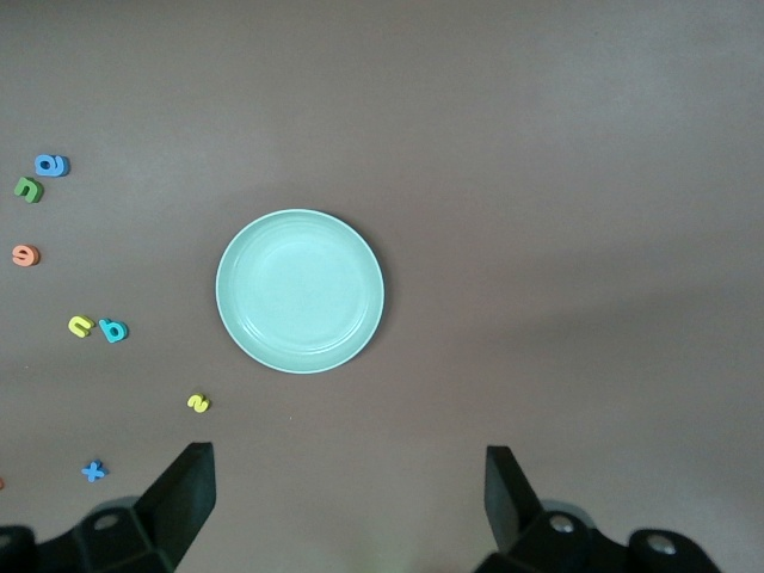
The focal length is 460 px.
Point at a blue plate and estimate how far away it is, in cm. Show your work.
Position in the image: (299, 287)
Endpoints: (216, 291), (383, 291)
Size in the image = 383 − 216 = 167 px
True size ≈ 19.8 cm
Depth = focal length × true size ÷ size in the image = 460 × 19.8 ÷ 167 = 54.5 cm
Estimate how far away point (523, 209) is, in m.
0.547
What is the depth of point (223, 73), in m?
0.518
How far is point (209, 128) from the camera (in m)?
0.531
